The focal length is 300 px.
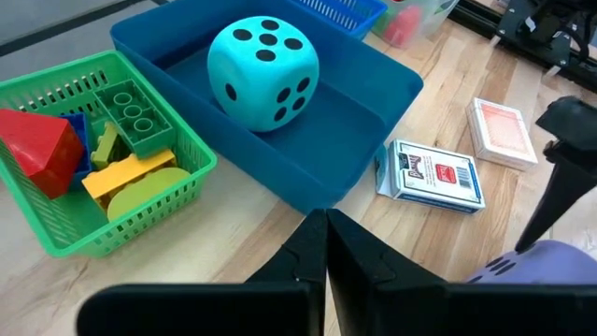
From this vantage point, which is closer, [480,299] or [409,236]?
[480,299]

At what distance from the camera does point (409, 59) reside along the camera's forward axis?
1.490ft

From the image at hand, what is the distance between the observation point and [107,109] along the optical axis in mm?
242

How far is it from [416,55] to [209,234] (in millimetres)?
403

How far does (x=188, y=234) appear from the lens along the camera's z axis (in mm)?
245

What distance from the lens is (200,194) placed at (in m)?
0.268

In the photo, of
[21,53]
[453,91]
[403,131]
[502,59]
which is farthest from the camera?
[21,53]

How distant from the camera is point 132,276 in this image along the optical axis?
0.723 feet

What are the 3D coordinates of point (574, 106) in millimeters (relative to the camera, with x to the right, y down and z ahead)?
(152, -34, 164)

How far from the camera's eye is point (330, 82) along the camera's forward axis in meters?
0.385

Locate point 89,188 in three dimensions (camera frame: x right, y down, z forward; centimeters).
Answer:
(-15.0, 1.5, 21.6)

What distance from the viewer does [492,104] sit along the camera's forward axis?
0.396m

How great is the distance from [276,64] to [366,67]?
146mm

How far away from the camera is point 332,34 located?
35.5cm

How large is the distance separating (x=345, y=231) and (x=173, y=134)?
19.4 centimetres

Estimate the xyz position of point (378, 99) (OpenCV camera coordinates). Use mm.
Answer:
(97, -82, 365)

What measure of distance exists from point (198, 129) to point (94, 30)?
71.60 inches

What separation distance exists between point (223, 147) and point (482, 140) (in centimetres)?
29.9

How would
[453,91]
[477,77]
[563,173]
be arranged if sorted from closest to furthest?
[563,173]
[453,91]
[477,77]

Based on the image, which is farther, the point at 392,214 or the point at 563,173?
the point at 392,214

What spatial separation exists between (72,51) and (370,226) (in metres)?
1.830

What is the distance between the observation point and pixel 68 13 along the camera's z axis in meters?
1.656

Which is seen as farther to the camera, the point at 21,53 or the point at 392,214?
the point at 21,53
